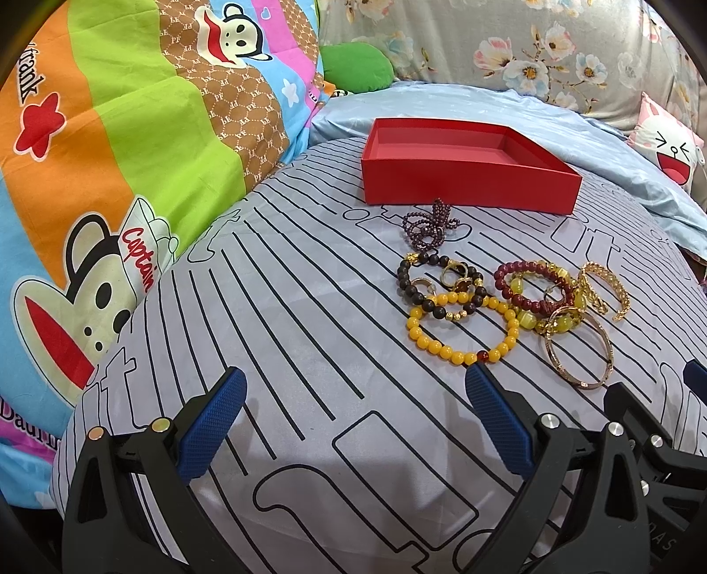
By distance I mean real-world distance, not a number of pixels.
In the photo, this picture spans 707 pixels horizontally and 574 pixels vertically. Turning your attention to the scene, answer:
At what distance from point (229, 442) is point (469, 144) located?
1.671 ft

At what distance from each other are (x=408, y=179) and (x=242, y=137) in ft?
0.818

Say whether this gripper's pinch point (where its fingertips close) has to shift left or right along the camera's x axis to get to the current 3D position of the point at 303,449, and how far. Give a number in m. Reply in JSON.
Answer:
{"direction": "left", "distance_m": 0.024}

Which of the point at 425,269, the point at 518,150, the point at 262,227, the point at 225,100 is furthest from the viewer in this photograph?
the point at 518,150

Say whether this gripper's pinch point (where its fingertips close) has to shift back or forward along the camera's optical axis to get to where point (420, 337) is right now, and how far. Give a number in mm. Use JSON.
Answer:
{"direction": "forward", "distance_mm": 19}

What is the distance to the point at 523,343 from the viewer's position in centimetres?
14.0

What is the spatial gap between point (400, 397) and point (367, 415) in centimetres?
1.9

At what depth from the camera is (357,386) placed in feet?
0.449

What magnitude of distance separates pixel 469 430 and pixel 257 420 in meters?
0.109

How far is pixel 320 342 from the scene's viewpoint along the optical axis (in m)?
0.159

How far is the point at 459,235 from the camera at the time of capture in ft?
0.717

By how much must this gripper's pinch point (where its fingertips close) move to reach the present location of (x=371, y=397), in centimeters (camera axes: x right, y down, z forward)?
(1.0, 2.2, 0.1)

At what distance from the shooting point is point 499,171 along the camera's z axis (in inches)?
8.41

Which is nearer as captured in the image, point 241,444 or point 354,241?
point 241,444

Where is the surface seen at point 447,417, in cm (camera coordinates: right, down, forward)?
(4.6, 6.4, 11.8)

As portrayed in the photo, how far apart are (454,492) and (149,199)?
36.7 centimetres

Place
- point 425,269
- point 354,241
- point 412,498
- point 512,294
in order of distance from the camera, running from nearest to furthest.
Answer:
point 412,498, point 512,294, point 425,269, point 354,241

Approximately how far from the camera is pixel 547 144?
36.1cm

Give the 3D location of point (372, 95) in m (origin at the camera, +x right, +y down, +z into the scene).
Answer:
(0.065, -0.642, 0.746)

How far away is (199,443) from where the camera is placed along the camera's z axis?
67 mm

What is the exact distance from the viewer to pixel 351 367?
0.146 metres

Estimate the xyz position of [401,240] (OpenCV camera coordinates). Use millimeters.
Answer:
(39, -38, 220)

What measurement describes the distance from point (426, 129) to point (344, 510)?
492 mm

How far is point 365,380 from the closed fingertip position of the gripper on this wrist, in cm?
1.8

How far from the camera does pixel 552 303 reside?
0.487ft

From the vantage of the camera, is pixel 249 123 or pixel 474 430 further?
pixel 249 123

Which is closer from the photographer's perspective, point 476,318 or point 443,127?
point 476,318
